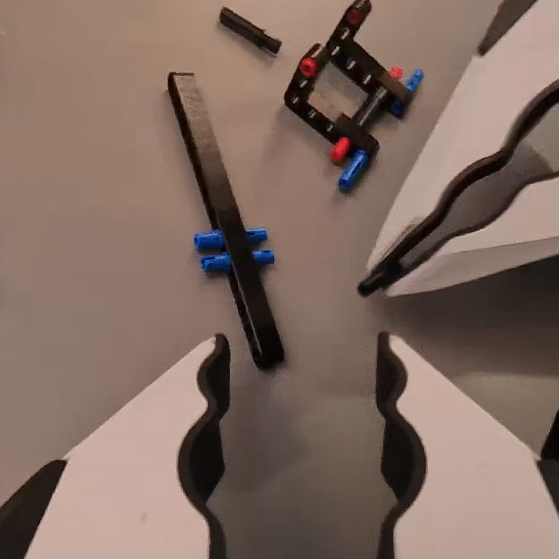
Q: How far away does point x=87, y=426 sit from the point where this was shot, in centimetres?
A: Approximately 15.2 cm
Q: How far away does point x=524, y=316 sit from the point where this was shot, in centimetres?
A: Approximately 22.6 cm
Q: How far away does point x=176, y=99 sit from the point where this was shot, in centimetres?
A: Approximately 20.6 cm
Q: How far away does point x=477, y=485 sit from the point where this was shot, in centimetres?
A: Approximately 8.1 cm
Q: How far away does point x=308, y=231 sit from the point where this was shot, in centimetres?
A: Approximately 20.7 cm
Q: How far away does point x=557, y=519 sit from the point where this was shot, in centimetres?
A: Approximately 7.4 cm
